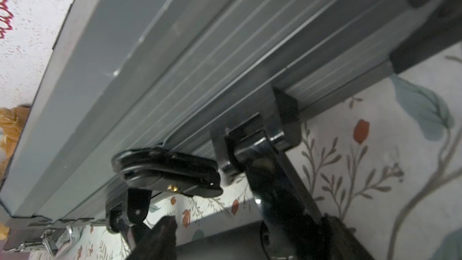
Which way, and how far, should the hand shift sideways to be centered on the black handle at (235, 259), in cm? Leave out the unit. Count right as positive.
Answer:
-0.6
